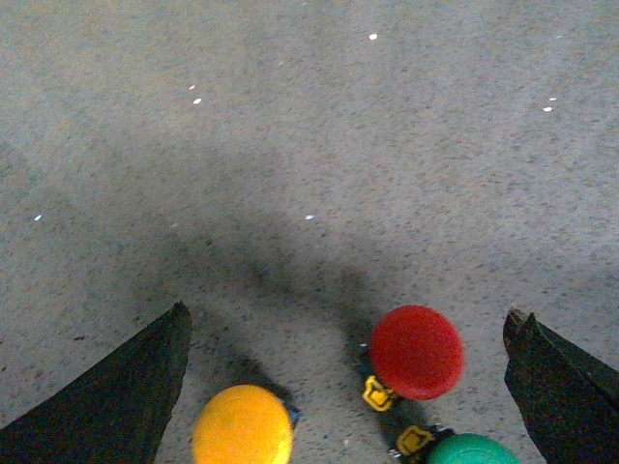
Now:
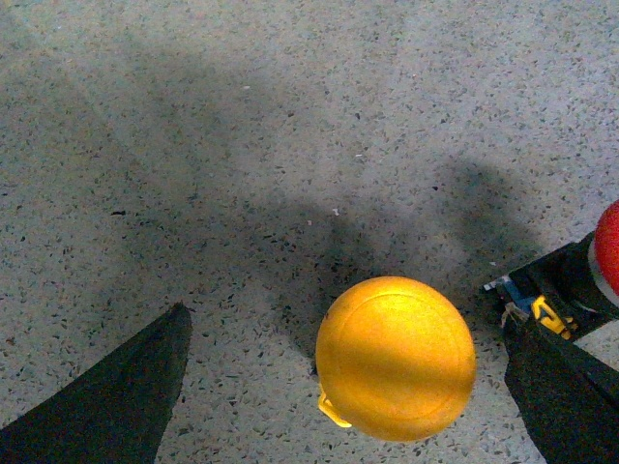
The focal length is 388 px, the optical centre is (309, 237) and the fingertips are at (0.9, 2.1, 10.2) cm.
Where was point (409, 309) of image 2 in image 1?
[244, 413]
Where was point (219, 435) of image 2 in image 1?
out of view
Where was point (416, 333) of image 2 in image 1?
[247, 430]
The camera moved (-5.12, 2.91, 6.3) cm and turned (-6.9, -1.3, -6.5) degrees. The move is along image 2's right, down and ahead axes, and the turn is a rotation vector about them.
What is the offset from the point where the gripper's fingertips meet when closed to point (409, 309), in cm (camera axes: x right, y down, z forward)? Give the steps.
Match in image 1: (244, 413)
Lens distortion: small
Corrected for the turn = (244, 413) rotated by (6.9, 1.3, 6.5) degrees = (240, 351)
Disparity in x = 240 − 409 = -169 px
Pixels from centre = 240 − 309 = -69 px
Depth = (focal length × move right − pixels from centre × move ahead) ÷ disparity = (388 × (-5.12) − (-69) × 6.3) ÷ (-169) = (-1986.56 − (-434.7)) ÷ (-169) = -1551.86 ÷ (-169) = 9.2 cm
Right of the camera = (x − centre x) × depth ÷ focal length = (409 − 309) × 9.2 ÷ 388 = 2.4 cm
Down from the camera = (y − centre y) × depth ÷ focal length = (309 − 237) × 9.2 ÷ 388 = 1.7 cm
From the fingertips = (right, down, depth) − fingertips = (2.4, 1.7, 9.2) − (0.9, 2.1, 10.2) = (1.5, -0.4, -1.0) cm
Between the fingers? yes
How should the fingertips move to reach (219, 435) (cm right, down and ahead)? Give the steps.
Match in image 1: out of view, so can't triangulate
Depth ≈ 14.8 cm
Right of the camera = (x − centre x) × depth ÷ focal length = (219 − 309) × 14.8 ÷ 388 = -3.4 cm
Down from the camera = (y − centre y) × depth ÷ focal length = (435 − 237) × 14.8 ÷ 388 = 7.6 cm
From the fingertips = (right, down, depth) − fingertips = (-3.4, 7.6, 14.8) − (0.9, 2.1, 10.2) = (-4.3, 5.5, 4.6) cm
Between the fingers? no
